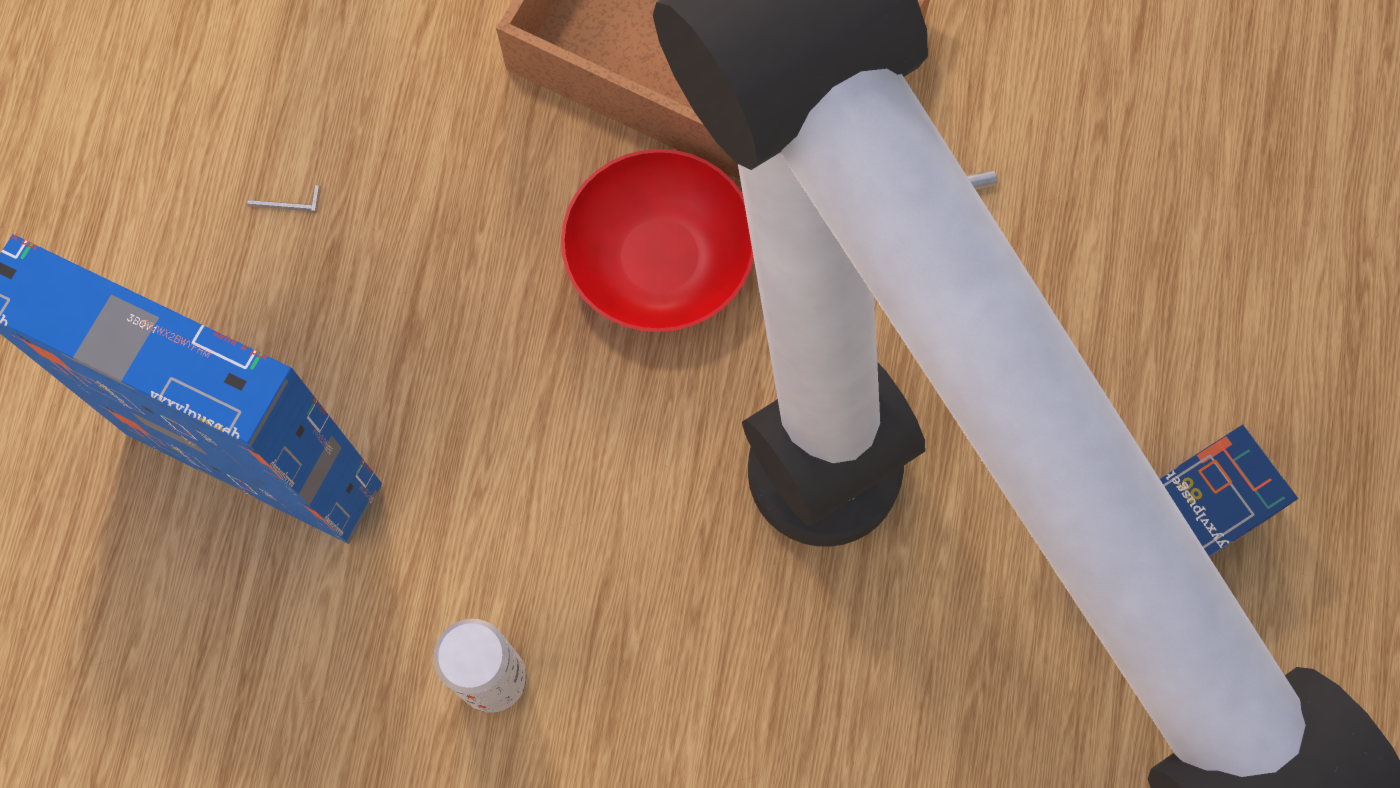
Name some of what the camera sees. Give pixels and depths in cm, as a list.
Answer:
- hex key (290, 205): 148.4 cm
- box (185, 389): 111.2 cm

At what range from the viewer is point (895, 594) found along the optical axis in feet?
4.583

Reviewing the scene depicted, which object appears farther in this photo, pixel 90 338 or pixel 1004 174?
pixel 1004 174

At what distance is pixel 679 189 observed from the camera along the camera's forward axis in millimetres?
1476

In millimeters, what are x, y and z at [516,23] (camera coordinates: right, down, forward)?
(-151, -305, 1467)

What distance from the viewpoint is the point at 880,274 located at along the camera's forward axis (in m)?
0.878

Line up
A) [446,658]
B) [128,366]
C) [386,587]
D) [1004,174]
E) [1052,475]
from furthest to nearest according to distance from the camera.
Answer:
1. [1004,174]
2. [386,587]
3. [446,658]
4. [128,366]
5. [1052,475]

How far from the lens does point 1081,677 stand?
137.8cm

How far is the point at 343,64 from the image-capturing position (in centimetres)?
152.5

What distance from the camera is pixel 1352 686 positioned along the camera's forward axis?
1375mm

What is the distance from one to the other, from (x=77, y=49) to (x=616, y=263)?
1.659ft

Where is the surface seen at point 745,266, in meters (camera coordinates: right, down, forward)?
(0.037, -0.103, 1.434)

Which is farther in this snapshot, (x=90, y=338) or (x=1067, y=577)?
(x=90, y=338)

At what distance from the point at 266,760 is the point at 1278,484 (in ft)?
2.597

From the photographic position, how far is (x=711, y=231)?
58.00 inches

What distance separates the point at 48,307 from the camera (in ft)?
3.698

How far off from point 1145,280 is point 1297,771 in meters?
0.621

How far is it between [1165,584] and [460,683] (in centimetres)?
54.1
